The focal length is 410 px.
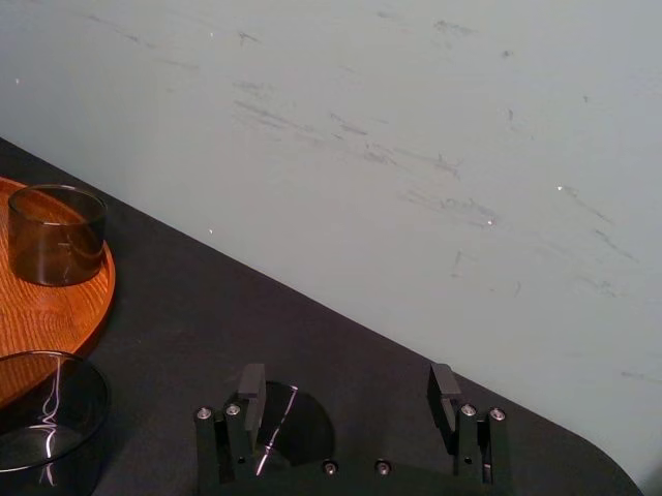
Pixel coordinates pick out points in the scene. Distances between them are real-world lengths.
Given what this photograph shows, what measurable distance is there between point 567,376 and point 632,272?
0.121 m

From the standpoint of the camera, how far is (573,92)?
12.66 inches

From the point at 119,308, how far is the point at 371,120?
271 millimetres

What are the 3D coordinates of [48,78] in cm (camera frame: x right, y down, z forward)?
(-32.7, -20.3, 46.3)

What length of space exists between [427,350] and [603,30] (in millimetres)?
319

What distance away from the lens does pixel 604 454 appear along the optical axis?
39.4cm

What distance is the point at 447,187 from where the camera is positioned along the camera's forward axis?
375mm

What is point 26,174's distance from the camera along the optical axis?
0.454 m

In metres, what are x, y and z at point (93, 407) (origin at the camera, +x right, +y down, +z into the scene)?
(-0.127, 0.081, 0.214)

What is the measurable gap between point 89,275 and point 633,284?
18.41 inches

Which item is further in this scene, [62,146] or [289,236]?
[62,146]

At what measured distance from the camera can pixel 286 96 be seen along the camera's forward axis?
39.0 centimetres

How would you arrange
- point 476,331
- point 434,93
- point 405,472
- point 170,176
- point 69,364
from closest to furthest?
point 405,472, point 69,364, point 434,93, point 476,331, point 170,176

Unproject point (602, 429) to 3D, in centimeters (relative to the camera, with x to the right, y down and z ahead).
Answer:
(27.4, 17.8, 41.0)

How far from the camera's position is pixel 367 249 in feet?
1.368

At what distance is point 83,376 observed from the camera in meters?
0.215

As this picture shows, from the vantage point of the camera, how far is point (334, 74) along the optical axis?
14.56 inches

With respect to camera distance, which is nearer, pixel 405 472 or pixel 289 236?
pixel 405 472

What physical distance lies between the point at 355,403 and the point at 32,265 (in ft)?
0.886

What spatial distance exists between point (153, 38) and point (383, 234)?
12.05 inches

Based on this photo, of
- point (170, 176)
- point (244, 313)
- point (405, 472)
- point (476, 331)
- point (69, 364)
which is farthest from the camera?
point (170, 176)

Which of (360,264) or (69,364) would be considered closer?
(69,364)

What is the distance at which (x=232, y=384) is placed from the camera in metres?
0.303
